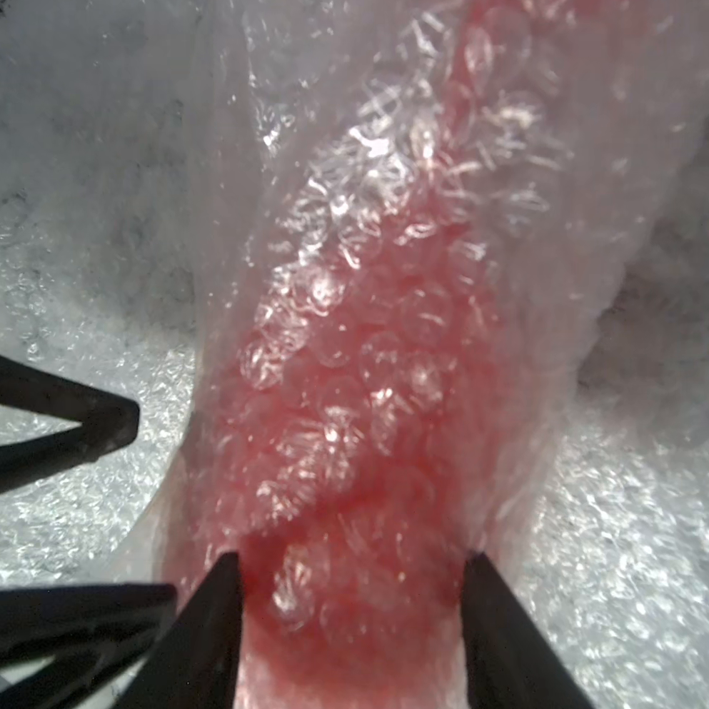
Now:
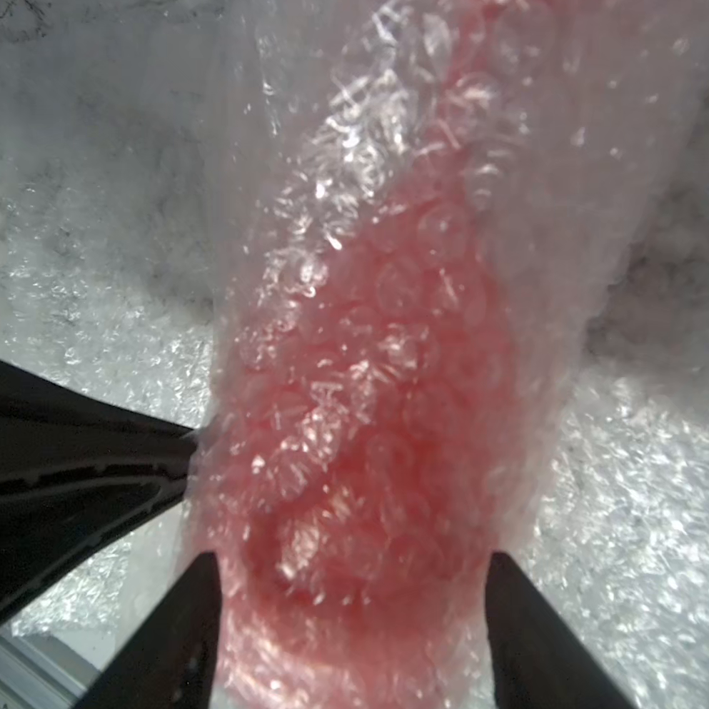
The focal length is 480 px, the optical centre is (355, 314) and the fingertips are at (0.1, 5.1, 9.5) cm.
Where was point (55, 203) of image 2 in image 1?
[27, 224]
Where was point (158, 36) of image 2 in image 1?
[140, 57]
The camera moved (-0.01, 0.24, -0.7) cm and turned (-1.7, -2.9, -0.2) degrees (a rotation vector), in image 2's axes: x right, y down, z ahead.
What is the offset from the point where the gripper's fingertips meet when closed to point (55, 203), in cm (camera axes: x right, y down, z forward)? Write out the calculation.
Same point in image 1: (27, 224)
Lens distortion: small
Without the rotation = (27, 224) rotated by (1.7, 2.9, 0.2) degrees = (60, 211)
Disparity in y = 211 - 203 = 8 px, too small to triangulate
Depth: about 22.7 cm
Right of the camera: about -14.2 cm
Down from the camera: about -4.9 cm
Offset = (right, down, depth) - fingertips = (-14.2, -4.9, 22.7) - (0.1, 5.1, 9.5) = (-14.3, -10.0, 13.2) cm
If I closed now, would that point be between the fingertips? no
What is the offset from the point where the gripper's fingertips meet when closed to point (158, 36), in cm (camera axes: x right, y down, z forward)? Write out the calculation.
Same point in image 1: (140, 57)
Lens distortion: small
Without the rotation = (140, 57) rotated by (1.7, 2.9, 0.2) degrees = (166, 43)
Disparity in x = 166 - 158 = 8 px, too small to triangulate
Depth: about 19.6 cm
Right of the camera: about -8.1 cm
Down from the camera: about -10.6 cm
Offset = (right, down, depth) - fingertips = (-8.1, -10.6, 19.6) - (0.1, 5.1, 9.5) = (-8.2, -15.7, 10.1) cm
If I closed now, would that point be between the fingertips? no
